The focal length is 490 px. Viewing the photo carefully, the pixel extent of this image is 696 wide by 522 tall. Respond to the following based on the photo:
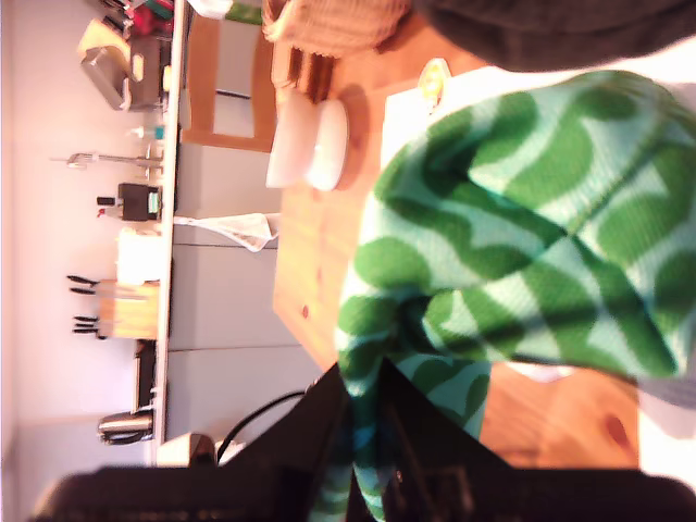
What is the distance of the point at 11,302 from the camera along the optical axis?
2184 mm

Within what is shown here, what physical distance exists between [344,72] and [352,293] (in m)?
0.615

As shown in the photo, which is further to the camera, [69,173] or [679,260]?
[69,173]

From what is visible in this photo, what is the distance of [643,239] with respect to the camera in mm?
85

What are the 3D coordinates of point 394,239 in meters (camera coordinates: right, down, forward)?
(0.007, -0.005, 0.094)

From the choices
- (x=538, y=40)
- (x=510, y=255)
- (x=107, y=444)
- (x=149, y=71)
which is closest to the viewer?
(x=510, y=255)

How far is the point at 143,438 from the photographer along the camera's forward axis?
2287 mm

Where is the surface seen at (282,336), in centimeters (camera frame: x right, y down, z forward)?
(-32.7, 32.5, 219.6)

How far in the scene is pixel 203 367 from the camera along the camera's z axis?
2.100 meters

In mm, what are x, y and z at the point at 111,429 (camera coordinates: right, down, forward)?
(-1105, 749, 2243)

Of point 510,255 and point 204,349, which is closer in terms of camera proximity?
point 510,255

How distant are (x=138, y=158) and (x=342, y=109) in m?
1.946

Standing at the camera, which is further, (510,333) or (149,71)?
(149,71)

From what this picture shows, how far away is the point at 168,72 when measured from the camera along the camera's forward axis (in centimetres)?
205.6

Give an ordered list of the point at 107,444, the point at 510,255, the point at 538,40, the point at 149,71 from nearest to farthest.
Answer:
the point at 510,255
the point at 538,40
the point at 149,71
the point at 107,444

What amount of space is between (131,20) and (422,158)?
223.8 cm

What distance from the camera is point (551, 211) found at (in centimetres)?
9.0

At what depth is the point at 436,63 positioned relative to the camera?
442 millimetres

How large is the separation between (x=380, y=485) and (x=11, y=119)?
8.281ft

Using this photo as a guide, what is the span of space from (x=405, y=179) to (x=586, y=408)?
0.242m

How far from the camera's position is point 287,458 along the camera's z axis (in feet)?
0.261

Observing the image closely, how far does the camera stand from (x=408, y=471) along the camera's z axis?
8.1cm

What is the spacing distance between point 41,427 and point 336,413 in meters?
2.750
